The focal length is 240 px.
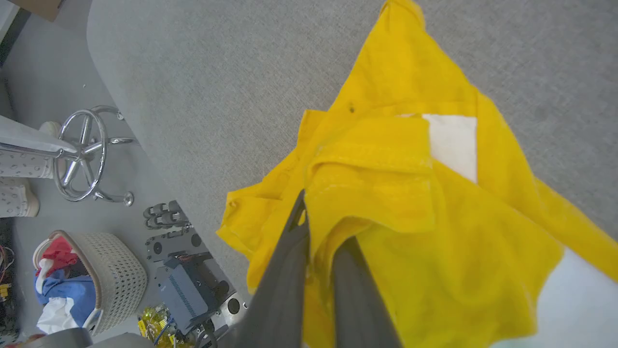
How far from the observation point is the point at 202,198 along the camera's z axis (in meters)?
0.191

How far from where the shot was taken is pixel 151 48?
0.722ft

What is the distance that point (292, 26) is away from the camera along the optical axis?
0.164 m

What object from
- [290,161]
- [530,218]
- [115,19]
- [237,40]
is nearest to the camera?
[530,218]

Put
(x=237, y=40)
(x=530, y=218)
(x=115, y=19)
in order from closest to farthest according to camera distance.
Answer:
(x=530, y=218) < (x=237, y=40) < (x=115, y=19)

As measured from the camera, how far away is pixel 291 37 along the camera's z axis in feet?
0.537

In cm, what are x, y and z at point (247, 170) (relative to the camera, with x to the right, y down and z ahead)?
(-4.4, -0.1, 17.2)

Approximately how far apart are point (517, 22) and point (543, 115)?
51mm

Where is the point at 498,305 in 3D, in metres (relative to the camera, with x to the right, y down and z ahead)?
(0.089, 0.062, 0.108)

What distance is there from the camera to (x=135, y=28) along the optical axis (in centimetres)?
23.2

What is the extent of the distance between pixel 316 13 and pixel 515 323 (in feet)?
0.683

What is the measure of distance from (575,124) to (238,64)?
203 mm

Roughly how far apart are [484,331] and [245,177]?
0.163 m

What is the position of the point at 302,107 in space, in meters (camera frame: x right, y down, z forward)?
(-0.004, -0.043, 0.157)

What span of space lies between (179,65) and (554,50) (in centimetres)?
25.5

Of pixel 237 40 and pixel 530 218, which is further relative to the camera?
pixel 237 40

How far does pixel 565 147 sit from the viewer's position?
4.22 inches

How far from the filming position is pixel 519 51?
0.117 meters

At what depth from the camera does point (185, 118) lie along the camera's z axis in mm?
200

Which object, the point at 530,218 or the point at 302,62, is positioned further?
the point at 302,62

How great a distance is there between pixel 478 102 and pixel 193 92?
0.199 m

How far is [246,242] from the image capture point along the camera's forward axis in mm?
160

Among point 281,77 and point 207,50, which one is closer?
point 281,77
